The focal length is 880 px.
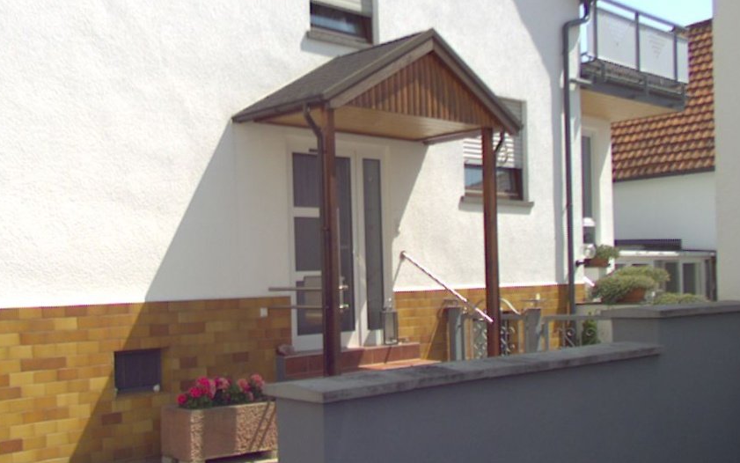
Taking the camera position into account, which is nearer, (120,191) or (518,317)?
(120,191)

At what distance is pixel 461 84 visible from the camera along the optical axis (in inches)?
343

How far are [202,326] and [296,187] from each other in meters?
1.82

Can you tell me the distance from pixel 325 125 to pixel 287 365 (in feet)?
7.31

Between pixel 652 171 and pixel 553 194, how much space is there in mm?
11774

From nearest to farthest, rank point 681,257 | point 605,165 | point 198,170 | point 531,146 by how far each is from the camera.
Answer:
point 198,170 < point 531,146 < point 605,165 < point 681,257

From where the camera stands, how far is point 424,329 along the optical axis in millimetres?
9869

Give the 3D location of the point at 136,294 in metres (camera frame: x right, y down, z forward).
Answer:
(-1.96, 0.51, 7.19)

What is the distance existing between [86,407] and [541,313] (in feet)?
16.1

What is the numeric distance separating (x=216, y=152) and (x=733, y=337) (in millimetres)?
4414

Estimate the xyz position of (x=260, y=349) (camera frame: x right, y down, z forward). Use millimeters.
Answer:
(-1023, 1068, 8110)

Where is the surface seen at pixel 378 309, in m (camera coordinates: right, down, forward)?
(0.09, 0.84, 9.72)

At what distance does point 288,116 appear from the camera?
8501 mm

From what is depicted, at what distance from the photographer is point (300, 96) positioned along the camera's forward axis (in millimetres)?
7628

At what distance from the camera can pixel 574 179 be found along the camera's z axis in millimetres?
12204

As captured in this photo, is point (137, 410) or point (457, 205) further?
point (457, 205)

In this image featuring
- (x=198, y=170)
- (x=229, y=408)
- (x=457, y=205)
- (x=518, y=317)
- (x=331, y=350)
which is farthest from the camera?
(x=457, y=205)

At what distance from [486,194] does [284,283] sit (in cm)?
354

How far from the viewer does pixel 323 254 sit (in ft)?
29.6

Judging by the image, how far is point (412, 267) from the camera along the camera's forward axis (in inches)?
385

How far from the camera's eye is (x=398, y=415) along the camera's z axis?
824cm

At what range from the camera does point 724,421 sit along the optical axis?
5428 mm
